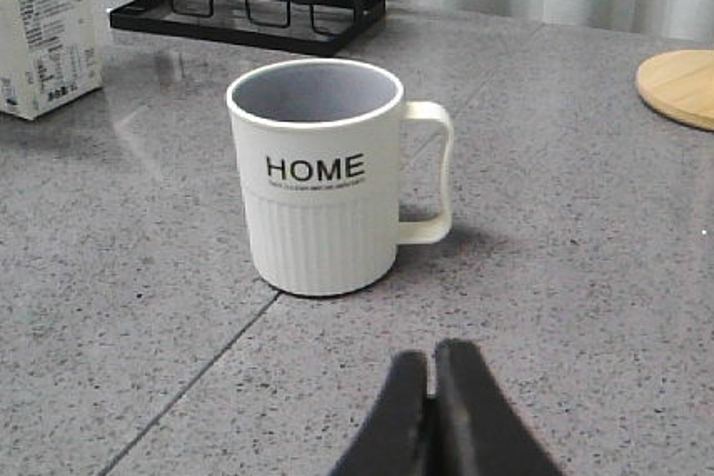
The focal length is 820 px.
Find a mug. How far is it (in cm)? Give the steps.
Position in the image: (311, 244)
Edge pixels: (330, 59), (367, 285)
Apparent size = sqrt((367 - 330)^2 + (285 - 59)^2) = 229 px
True size: about 11.4 cm
Depth = focal length * true size / apparent size = 820 * 11.4 / 229 = 40.8 cm
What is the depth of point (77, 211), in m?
0.473
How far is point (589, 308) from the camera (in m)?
0.400
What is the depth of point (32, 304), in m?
0.398
